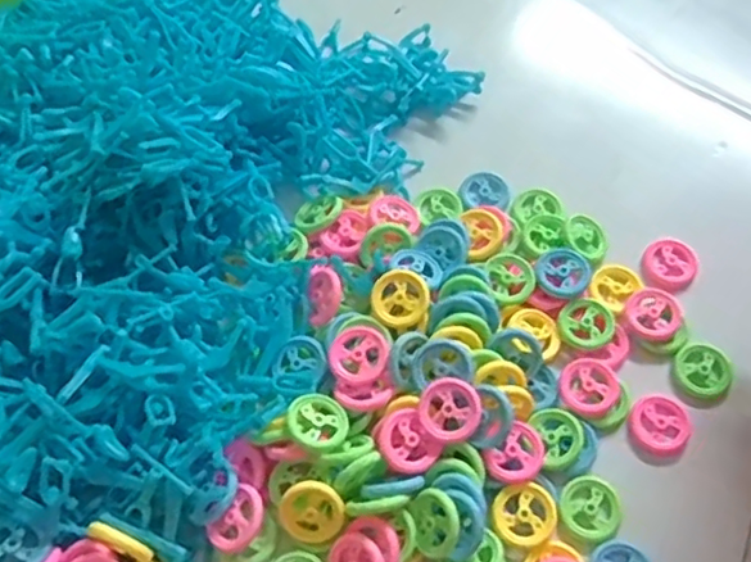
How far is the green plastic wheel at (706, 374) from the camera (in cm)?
38.9
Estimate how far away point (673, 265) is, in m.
0.417
